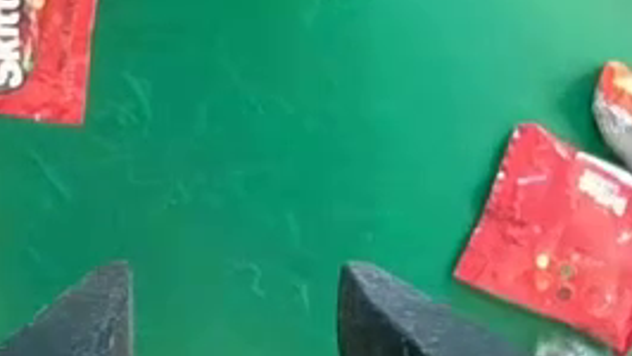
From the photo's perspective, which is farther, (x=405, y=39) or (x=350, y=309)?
(x=405, y=39)

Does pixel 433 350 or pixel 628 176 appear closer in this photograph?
pixel 433 350

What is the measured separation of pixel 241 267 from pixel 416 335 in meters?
0.247

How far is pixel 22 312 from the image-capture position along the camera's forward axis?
0.967 feet

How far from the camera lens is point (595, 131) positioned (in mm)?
390

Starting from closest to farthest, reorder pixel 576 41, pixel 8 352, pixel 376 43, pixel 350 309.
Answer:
pixel 8 352 → pixel 350 309 → pixel 376 43 → pixel 576 41

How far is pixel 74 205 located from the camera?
0.306 metres

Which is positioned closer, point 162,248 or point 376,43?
point 162,248

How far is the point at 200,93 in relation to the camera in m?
0.328

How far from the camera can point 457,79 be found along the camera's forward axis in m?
0.369

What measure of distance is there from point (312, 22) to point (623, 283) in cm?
18.1

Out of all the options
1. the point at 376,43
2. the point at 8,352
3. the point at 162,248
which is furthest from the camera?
the point at 376,43

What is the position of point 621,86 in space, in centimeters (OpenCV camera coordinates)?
(13.6, -4.2, 38.0)

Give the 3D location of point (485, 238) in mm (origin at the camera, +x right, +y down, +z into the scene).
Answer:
(72, 27, 359)

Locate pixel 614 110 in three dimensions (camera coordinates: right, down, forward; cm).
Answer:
(13.2, -3.1, 37.9)

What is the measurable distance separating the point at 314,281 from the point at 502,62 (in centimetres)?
13.6

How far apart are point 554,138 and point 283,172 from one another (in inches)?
4.94

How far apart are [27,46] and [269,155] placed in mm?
111

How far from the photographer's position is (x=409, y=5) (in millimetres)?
365

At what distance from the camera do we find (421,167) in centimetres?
35.9

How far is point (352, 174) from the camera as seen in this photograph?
0.347 meters

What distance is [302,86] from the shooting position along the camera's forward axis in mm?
344

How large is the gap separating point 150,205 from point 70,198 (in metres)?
0.033
